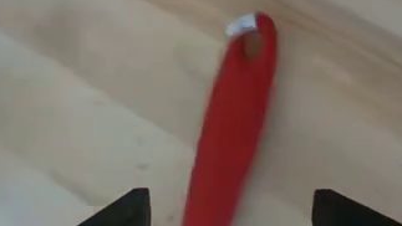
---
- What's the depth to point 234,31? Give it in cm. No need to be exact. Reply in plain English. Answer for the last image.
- Estimated at 17 cm.
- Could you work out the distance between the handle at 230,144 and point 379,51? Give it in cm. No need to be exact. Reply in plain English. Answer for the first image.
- Roughly 7 cm.
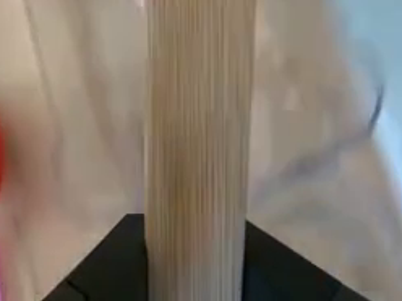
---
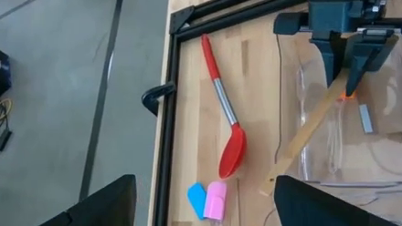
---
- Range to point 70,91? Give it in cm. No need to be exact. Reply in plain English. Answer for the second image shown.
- Around 39 cm.
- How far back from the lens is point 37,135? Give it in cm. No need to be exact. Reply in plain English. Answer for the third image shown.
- Somewhere near 222 cm.
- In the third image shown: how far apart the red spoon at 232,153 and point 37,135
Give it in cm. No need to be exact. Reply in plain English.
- Close to 220 cm.
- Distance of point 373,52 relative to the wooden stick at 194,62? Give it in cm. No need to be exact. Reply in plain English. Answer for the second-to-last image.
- Estimated: 30 cm.
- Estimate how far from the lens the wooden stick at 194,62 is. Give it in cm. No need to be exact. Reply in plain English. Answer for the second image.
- About 8 cm.
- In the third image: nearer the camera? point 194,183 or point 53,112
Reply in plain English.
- Going with point 194,183.
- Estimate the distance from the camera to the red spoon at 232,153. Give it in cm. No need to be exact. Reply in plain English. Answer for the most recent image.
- I'd say 47 cm.
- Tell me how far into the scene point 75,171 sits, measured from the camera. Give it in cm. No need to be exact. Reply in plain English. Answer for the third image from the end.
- Point 75,171 sits about 18 cm away.
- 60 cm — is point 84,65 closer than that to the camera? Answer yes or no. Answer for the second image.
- Yes
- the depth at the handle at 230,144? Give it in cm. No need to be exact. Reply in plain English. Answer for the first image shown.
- Its depth is about 16 cm.
